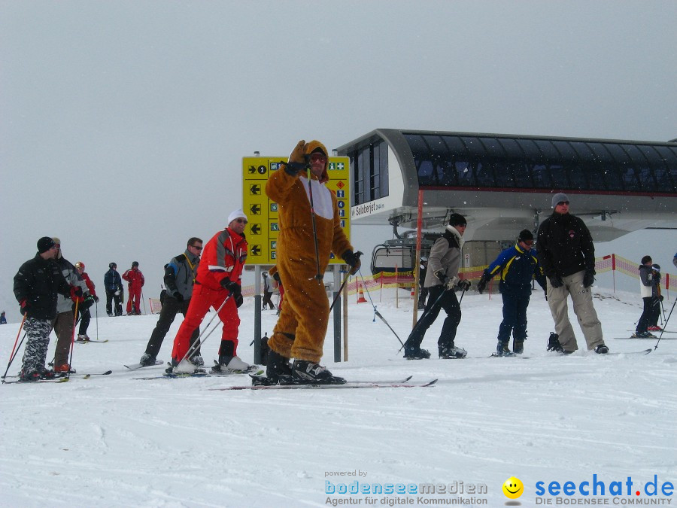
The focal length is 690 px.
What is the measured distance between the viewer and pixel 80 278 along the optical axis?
830 centimetres

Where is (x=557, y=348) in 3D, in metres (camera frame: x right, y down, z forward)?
(2.44, 1.05, 7.74)

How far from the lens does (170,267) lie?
794 centimetres

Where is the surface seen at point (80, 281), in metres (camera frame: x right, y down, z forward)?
(-3.07, 0.32, 8.24)

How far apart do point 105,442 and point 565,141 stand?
110ft

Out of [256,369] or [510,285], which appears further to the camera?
[510,285]

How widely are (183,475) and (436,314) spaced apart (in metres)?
6.00

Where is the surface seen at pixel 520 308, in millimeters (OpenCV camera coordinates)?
(2254, 681, 8609)

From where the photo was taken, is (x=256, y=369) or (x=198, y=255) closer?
(x=256, y=369)

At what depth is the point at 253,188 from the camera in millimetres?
8430

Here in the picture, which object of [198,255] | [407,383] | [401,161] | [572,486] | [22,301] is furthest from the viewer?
[401,161]

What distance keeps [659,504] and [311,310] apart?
3035 millimetres

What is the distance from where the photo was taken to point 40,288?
22.8 ft

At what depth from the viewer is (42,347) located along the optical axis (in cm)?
697

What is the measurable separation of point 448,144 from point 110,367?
25.1 meters

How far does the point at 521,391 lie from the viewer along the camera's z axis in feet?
14.4

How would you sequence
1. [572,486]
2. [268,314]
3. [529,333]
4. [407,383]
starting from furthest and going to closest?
[268,314] → [529,333] → [407,383] → [572,486]

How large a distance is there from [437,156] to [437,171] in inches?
28.2

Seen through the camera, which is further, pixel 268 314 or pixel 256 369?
pixel 268 314

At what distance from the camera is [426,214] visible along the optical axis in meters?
32.4

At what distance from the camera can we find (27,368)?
686 centimetres

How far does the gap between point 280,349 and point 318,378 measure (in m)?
0.40

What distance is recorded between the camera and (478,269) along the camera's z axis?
92.7ft
